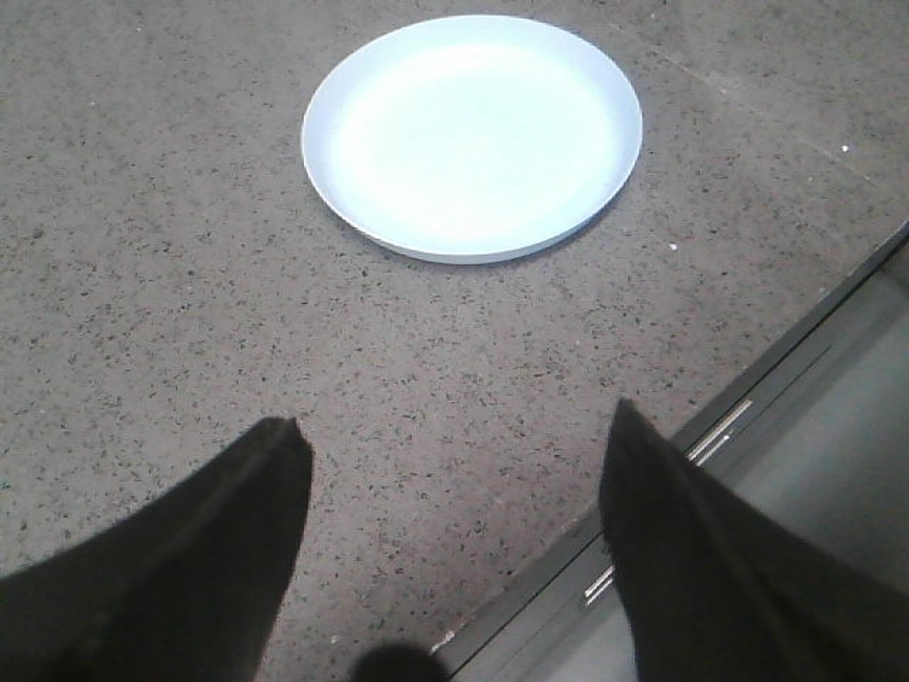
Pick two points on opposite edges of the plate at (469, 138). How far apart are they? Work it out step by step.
True size ≈ 18.1 cm
Opposite edges: (301, 139), (641, 139)
Size in the image = 641 - 301 = 340 px
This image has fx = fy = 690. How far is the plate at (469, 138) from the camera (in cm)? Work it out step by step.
Distance = focal length · true size / size in the image = 690 · 18.1 / 340 = 36.7 cm
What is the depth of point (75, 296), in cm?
35.7
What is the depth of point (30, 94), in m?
0.449
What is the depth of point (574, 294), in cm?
33.7
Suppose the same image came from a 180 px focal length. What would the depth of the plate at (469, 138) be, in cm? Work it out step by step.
Distance = focal length · true size / size in the image = 180 · 18.1 / 340 = 9.6 cm
